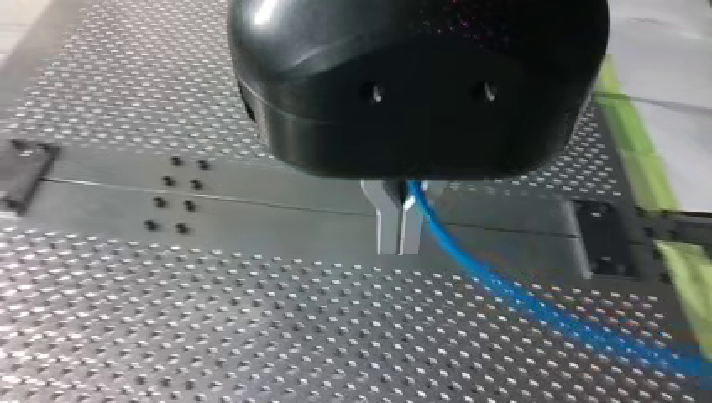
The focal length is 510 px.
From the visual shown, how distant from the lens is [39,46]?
67.2 centimetres

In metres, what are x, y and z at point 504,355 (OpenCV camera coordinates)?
(0.129, 0.125, 0.464)

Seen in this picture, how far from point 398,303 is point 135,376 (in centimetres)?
23.5

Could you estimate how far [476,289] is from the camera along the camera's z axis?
0.503m

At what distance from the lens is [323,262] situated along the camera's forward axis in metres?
0.505

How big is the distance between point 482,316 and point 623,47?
57.6cm

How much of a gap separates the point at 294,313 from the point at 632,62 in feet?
2.177

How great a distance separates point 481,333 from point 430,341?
1.92 inches

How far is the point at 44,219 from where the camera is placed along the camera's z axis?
1.663ft

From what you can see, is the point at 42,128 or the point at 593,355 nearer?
the point at 593,355

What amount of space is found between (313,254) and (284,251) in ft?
0.094

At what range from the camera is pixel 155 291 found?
0.469 metres

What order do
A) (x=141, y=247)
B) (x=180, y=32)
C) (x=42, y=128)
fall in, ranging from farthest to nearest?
(x=180, y=32), (x=42, y=128), (x=141, y=247)

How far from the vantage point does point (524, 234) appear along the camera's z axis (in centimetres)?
55.2

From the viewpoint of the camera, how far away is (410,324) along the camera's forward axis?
1.548 feet

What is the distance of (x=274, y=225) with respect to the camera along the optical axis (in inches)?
20.80

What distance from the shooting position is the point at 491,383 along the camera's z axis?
0.446 metres

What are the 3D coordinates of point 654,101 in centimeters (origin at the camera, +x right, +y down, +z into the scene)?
(41.6, -16.5, 72.8)

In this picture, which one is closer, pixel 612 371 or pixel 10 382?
pixel 10 382

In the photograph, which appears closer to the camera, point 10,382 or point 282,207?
point 10,382

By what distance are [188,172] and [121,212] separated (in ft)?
0.268

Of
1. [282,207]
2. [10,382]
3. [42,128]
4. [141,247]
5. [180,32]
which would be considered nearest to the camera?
[10,382]

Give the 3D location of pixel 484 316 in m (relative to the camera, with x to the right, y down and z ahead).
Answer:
(0.117, 0.094, 0.487)
